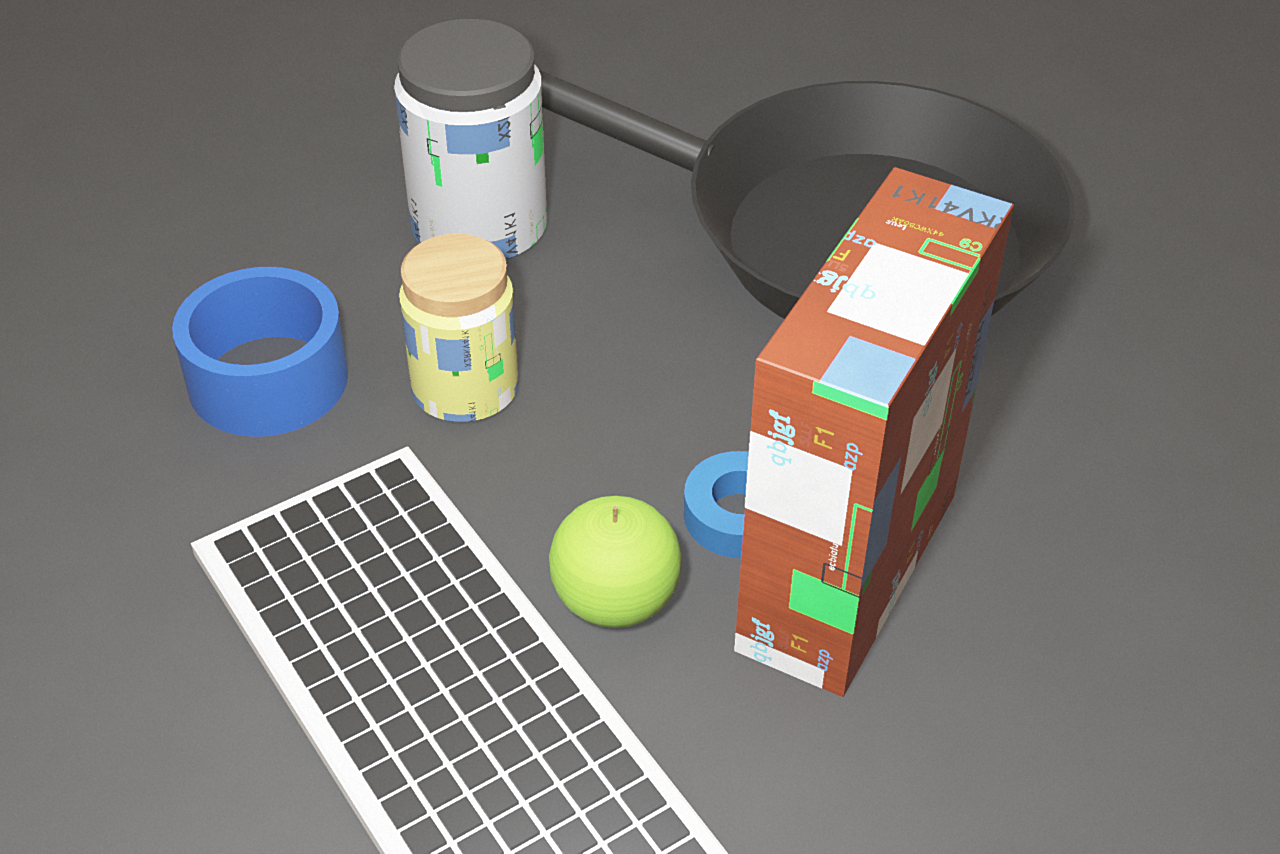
depth from camera for the keyboard at (437, 678)
Give it in centimetres. No need to be exact. Number only. Answer: 83
Is it the case that the surface at (309, 571) lies farther from the camera than the pan at (833, 165)? (yes/no) Answer: No.
What distance is the jar at (472, 134) from the camera at, in centimetres? No need to be exact. Number only. Answer: 100
Which object has the greater depth, the surface at (987, 504) or the surface at (725, 38)? Answer: surface at (725, 38)
Find the distance between the surface at (515, 269) and the camera. Give it in centimetres. No need to be exact. Number only. Answer: 107
Estimate depth: the surface at (129, 177). Give it in centimetres. No need to be exact. Number only. Answer: 114
